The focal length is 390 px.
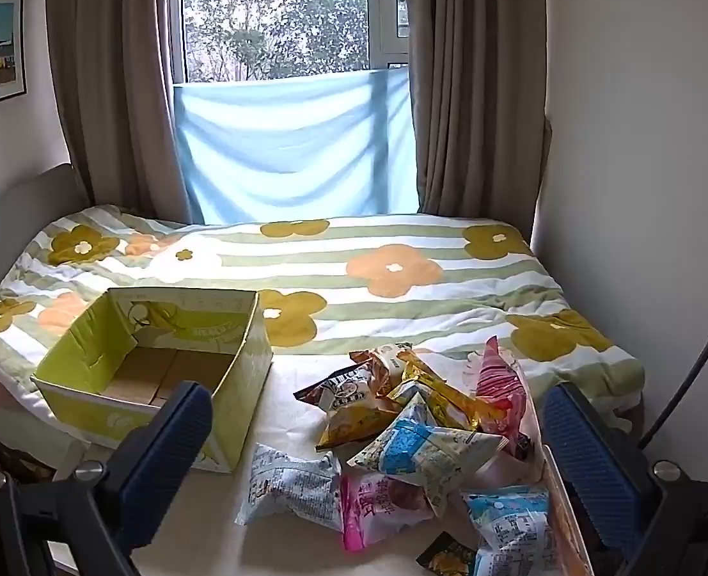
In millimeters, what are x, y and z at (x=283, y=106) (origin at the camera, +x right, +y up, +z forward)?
(-317, 784, 1562)

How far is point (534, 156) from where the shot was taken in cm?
138.9

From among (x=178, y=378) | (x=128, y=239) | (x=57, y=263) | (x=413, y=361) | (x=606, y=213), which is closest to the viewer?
(x=413, y=361)

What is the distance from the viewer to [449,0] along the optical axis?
112.3cm

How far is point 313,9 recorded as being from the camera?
1.375 metres

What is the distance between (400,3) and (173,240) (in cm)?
137.1

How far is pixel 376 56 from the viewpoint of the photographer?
146.4 centimetres

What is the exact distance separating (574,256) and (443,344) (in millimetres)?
703

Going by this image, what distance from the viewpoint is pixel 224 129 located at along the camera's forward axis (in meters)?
1.610

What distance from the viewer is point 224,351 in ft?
2.105

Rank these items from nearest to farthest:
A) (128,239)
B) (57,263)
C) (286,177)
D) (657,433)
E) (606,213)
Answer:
(657,433), (606,213), (57,263), (128,239), (286,177)

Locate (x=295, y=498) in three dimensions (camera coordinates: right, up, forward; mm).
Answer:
(-64, -220, 365)

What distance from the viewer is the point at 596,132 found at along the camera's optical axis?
980 millimetres

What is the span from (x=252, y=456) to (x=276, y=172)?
57.78 inches

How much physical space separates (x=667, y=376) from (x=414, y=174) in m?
1.340

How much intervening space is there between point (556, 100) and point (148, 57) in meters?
1.650

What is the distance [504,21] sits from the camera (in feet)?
3.769

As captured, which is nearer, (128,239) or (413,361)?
(413,361)

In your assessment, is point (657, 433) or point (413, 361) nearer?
point (413, 361)

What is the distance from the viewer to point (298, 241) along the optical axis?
1.379 m

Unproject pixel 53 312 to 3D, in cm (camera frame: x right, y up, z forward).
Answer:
(-90.8, -8.1, 92.6)

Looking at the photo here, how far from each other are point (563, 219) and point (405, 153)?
748 millimetres

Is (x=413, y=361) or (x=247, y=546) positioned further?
(x=413, y=361)
